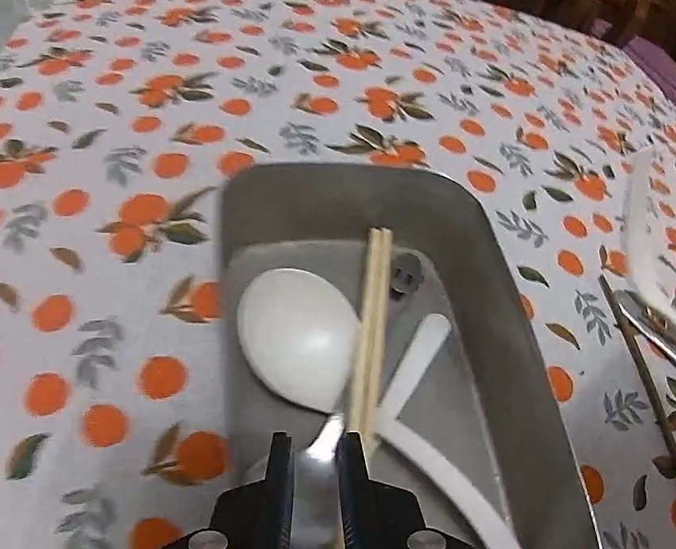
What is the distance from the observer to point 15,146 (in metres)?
0.270

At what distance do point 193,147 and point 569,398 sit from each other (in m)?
0.263

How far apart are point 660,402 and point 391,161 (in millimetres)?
229

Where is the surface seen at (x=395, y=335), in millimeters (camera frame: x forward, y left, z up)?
(232, -27, -29)

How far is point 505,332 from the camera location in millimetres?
206

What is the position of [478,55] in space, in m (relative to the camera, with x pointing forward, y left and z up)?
(0.468, -0.147, 0.232)

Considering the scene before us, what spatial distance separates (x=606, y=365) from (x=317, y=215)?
0.186 metres

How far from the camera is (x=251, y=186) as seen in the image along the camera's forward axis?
0.216 m

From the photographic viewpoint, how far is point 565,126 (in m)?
0.417

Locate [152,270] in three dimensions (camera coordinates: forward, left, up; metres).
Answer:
(0.232, 0.091, 0.003)

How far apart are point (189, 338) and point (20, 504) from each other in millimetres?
106

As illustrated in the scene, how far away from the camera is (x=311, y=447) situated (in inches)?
7.21

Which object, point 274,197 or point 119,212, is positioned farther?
point 119,212

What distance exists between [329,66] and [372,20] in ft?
0.432

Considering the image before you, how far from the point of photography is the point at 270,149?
0.991 feet

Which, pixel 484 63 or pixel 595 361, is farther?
pixel 484 63

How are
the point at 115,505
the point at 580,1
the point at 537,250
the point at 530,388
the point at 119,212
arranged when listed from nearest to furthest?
1. the point at 115,505
2. the point at 530,388
3. the point at 119,212
4. the point at 537,250
5. the point at 580,1

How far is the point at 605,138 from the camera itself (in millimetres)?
427

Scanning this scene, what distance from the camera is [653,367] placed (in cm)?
26.3

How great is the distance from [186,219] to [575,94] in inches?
17.30

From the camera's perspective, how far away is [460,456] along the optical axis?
20.3 cm

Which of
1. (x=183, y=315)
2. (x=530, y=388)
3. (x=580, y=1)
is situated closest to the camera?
(x=530, y=388)

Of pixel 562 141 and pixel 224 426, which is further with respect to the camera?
pixel 562 141
